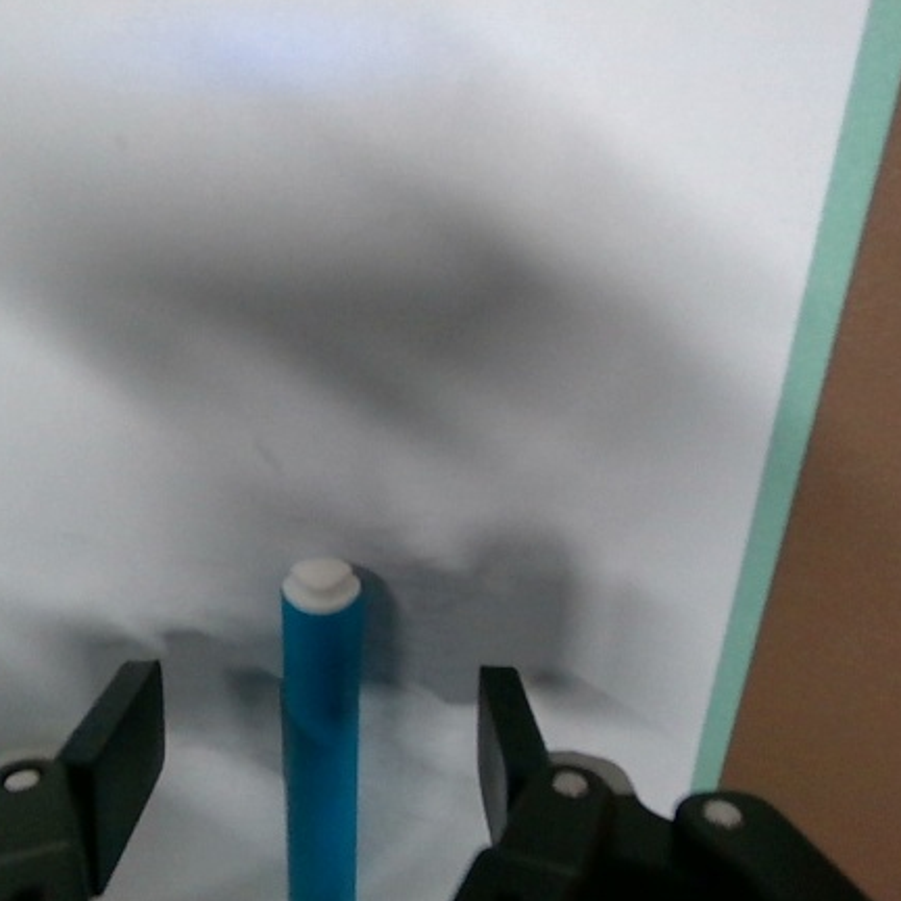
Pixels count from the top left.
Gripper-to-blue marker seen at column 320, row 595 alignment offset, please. 0.0 cm to the left; 2.6 cm up
